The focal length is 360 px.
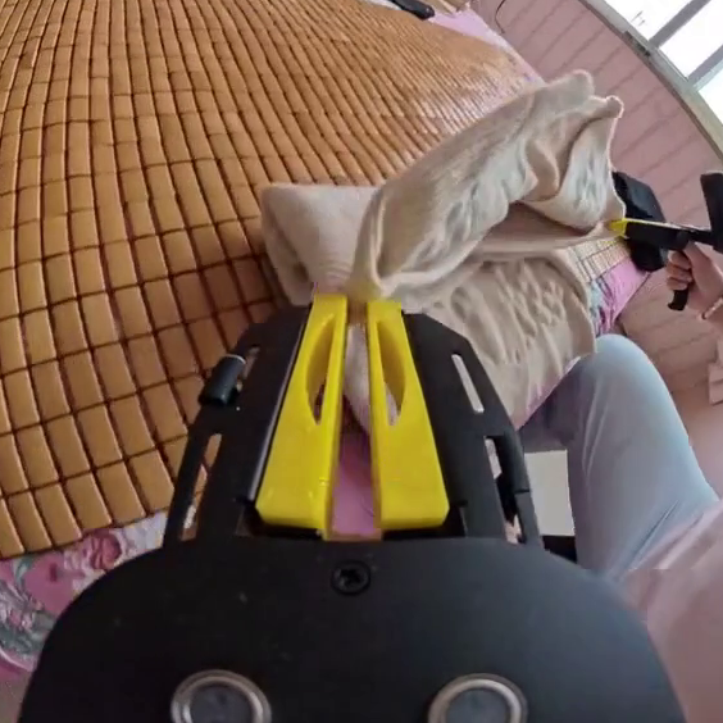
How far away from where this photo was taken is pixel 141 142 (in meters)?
0.27

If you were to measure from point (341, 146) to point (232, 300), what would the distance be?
0.831 ft

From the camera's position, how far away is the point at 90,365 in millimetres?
213

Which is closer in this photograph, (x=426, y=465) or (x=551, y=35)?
(x=426, y=465)

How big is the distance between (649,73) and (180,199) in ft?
6.20

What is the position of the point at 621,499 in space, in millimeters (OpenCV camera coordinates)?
(316, 185, 367)

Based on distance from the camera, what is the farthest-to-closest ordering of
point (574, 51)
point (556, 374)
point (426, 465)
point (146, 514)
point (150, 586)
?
point (574, 51), point (556, 374), point (146, 514), point (426, 465), point (150, 586)

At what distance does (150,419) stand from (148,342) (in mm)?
56

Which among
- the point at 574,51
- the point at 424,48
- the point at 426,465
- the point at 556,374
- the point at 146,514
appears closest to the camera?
the point at 426,465

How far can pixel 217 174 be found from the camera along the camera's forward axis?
297 millimetres

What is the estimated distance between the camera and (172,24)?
0.32 meters

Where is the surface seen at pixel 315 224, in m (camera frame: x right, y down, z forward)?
(-0.035, -0.101, 0.254)

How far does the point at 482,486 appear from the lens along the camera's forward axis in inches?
2.75

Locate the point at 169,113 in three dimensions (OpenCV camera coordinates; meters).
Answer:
(-0.210, -0.255, 0.290)

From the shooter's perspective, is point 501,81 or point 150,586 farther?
point 501,81

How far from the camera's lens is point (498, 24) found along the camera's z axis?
4.089ft

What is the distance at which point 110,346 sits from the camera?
22.4 centimetres

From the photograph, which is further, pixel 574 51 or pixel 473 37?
pixel 574 51

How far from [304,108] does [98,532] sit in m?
0.49

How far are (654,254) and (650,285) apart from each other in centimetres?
99.5

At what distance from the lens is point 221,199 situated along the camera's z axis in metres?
0.29

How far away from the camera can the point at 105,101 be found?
10.05 inches

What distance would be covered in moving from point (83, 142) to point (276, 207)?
21.5 cm
